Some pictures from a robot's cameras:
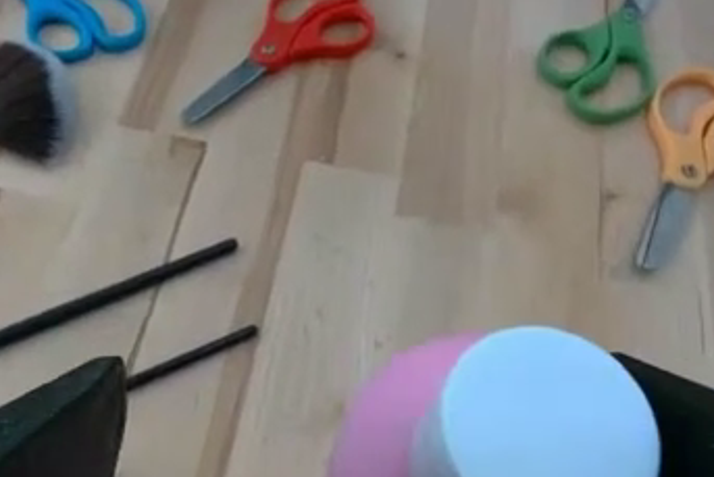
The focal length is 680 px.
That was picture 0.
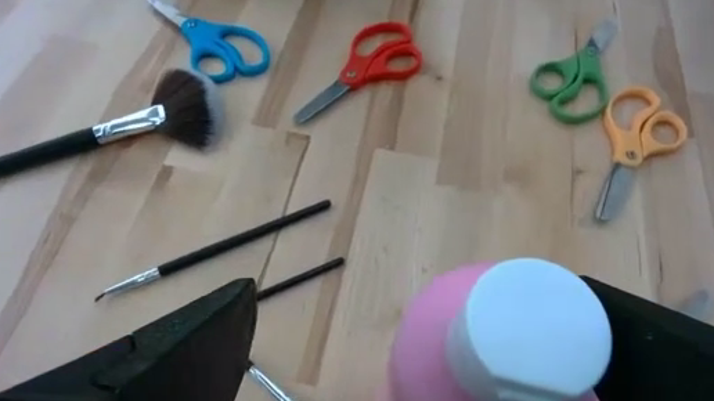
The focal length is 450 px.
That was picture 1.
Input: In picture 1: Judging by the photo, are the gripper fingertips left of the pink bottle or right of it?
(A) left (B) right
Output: A
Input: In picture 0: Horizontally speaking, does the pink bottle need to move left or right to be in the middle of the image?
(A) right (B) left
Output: B
